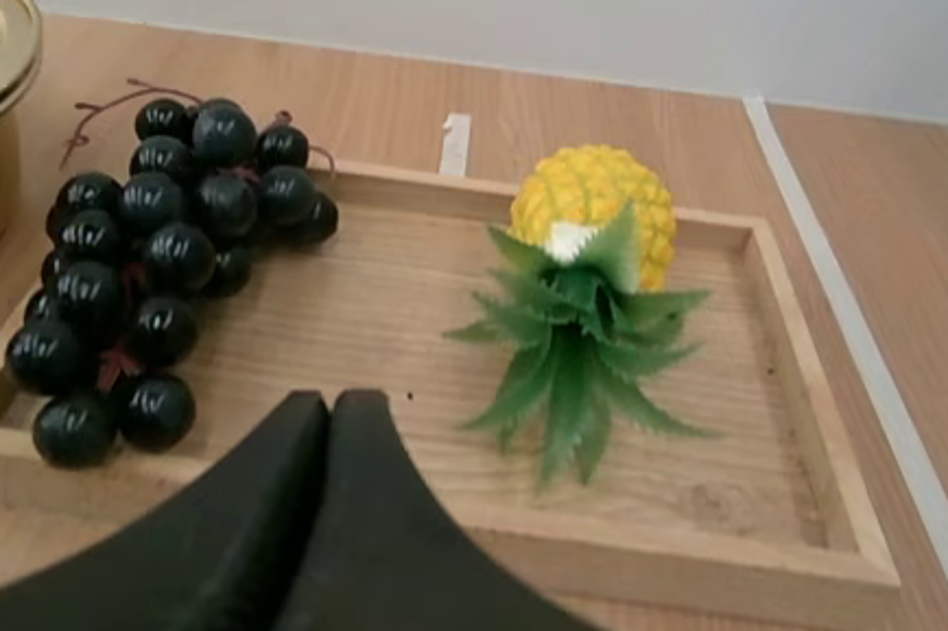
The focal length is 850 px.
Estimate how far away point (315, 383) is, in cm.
27.2
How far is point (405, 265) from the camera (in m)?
0.32
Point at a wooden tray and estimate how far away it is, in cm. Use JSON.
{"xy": [748, 520], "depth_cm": 24.4}
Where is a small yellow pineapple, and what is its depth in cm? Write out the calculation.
Position in the image: (584, 186)
Edges: (530, 179), (674, 236)
Apparent size = √((674 − 530)² + (236 − 179)²) = 155 px
Real size ≈ 5.1 cm
Depth = focal length × real size ÷ apparent size = 850 × 5.1 ÷ 155 = 28.0 cm
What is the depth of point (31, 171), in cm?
36.5
